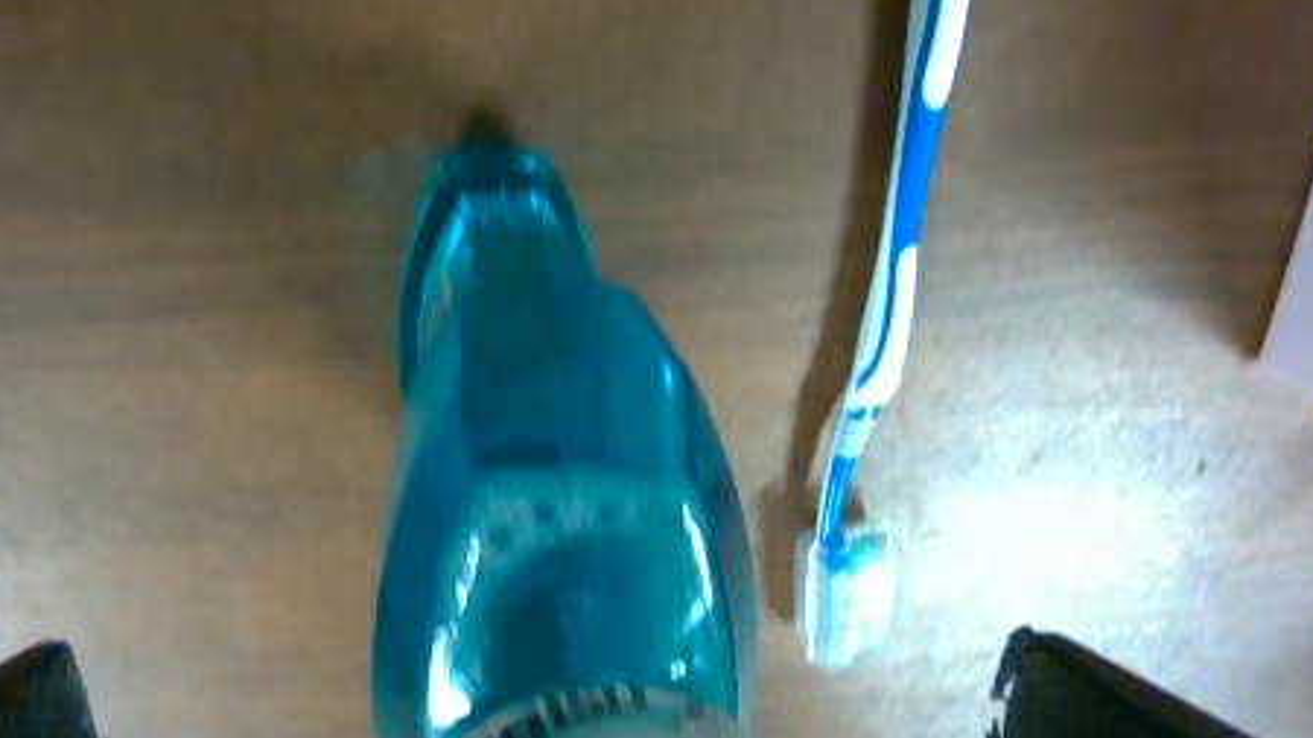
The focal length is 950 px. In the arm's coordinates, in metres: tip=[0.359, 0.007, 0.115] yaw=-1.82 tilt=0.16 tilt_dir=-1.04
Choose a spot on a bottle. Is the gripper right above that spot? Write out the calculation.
Bottle: pixel (570, 573)
Spot straight below the gripper: (491, 314)
Offset right in the picture ≈ 0.001 m
Offset up in the picture ≈ 0.020 m (as if seen from straight overhead; perspective puts the point's pixel below the landing spot)
Picture right, in the arm's axes = (cos(yaw), sin(yaw)) = (cos(-1.82), sin(-1.82)) = (-0.247, -0.969)
Picture up, in the arm's axes = (-sin(yaw), cos(yaw)) = (0.969, -0.247)
Move = offset right · picture right + offset up · picture up = 0.001 · (-0.247, -0.969) + 0.020 · (0.969, -0.247) = (0.019, -0.006) m
Target = tip + move = (0.359, 0.007) + (0.019, -0.006) = (0.378, 0.001) m
Distance to move = √(0.019² + (-0.006)²) = 0.01992 m
Lined up (within 0.02 m)? 0.01992 < 0.02, so yes
